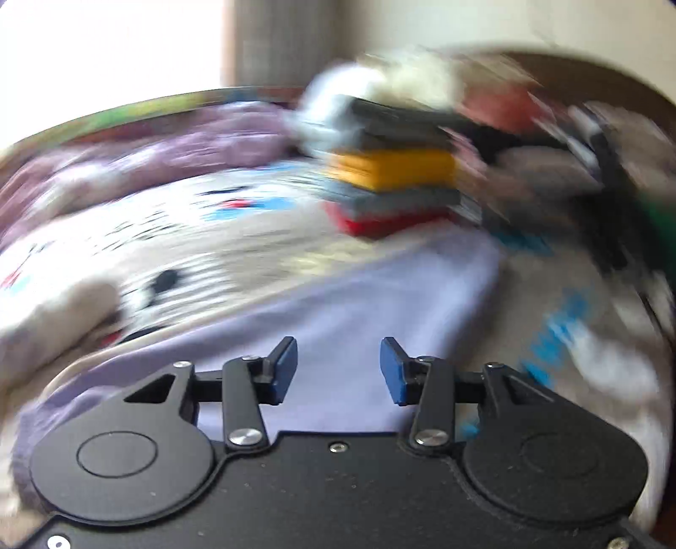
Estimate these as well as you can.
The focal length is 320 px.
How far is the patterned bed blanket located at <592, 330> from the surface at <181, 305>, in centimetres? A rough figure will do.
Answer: Just about 39 cm.
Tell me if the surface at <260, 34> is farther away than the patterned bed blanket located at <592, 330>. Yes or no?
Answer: Yes
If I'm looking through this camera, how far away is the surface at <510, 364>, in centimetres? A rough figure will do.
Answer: Its depth is about 20 cm.
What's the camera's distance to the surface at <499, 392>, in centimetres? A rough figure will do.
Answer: 7 cm.
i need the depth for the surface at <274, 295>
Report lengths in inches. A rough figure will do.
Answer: 11 in.
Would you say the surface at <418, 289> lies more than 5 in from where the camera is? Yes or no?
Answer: Yes
